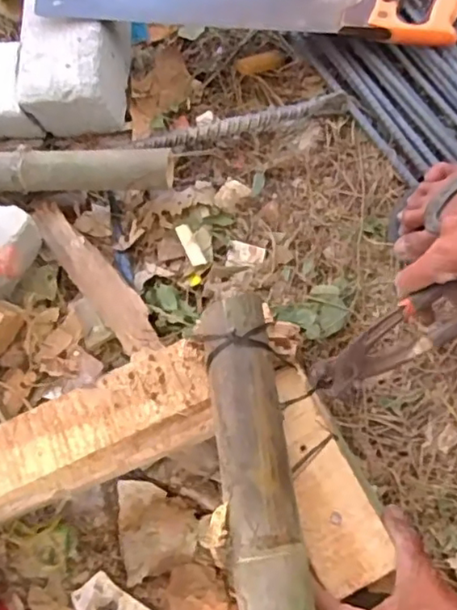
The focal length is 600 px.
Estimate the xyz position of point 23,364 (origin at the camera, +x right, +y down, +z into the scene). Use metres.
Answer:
(-0.216, 0.061, 0.678)

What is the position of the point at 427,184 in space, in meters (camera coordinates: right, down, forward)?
(0.223, -0.135, 0.651)

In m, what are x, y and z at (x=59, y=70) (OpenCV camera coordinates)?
(-0.193, -0.270, 0.689)

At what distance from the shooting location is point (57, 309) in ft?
2.30

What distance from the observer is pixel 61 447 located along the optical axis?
475 mm

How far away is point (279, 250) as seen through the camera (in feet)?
2.30

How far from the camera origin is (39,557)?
0.63m

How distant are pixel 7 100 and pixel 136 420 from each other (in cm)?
44.3

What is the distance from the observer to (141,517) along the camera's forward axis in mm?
631

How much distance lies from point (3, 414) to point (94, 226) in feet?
0.75

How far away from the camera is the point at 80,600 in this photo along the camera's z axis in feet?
2.00

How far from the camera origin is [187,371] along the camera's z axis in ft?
1.58

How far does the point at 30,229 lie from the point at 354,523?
437 millimetres

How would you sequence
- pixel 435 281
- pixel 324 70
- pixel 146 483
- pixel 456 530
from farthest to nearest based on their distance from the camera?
pixel 324 70 → pixel 146 483 → pixel 456 530 → pixel 435 281

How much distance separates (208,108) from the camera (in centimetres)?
77.7

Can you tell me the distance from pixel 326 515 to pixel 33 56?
0.58 metres

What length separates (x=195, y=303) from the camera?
701 millimetres

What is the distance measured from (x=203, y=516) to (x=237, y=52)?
1.842 ft

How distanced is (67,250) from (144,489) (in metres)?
0.27

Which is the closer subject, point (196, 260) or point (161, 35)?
point (196, 260)

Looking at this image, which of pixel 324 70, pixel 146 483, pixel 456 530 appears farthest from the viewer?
pixel 324 70

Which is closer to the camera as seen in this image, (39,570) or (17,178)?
(39,570)

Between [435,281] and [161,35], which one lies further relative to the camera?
[161,35]
